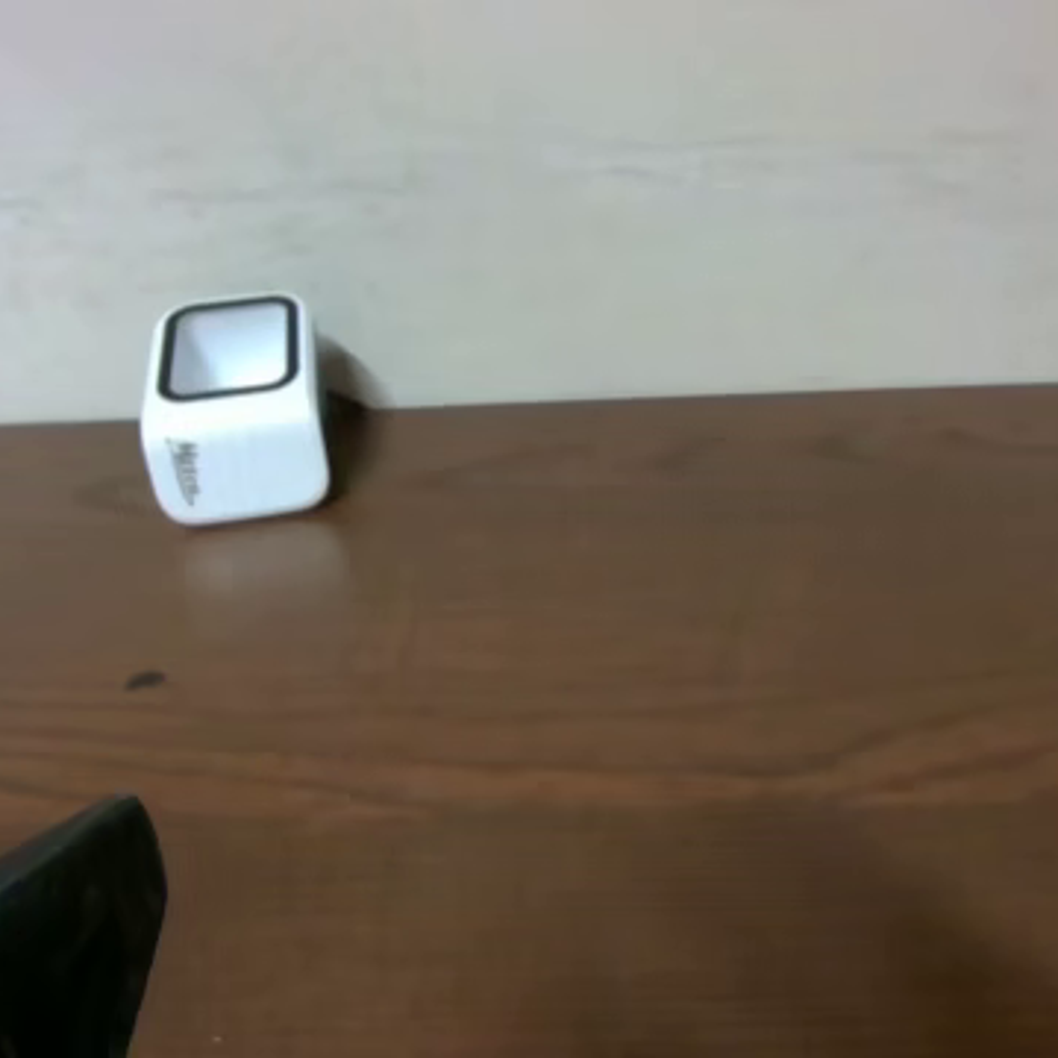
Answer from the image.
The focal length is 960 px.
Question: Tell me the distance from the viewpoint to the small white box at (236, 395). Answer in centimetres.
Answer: 47.5

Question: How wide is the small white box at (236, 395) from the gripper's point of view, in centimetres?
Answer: 8.7

